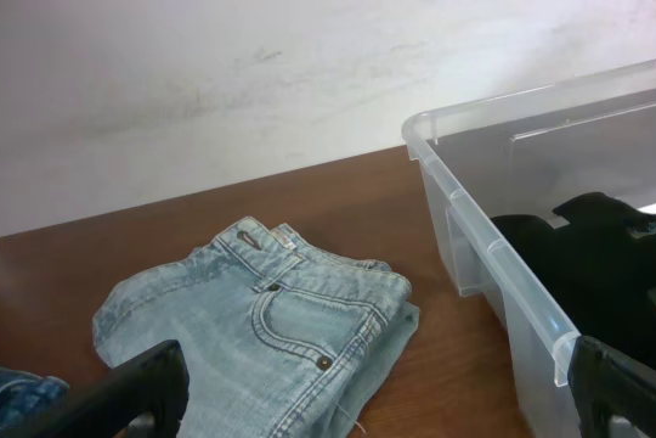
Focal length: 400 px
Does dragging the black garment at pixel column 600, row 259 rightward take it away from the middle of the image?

Yes.

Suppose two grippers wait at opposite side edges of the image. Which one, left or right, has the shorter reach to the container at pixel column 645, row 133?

Right.

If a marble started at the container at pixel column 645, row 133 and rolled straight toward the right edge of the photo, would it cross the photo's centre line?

No.

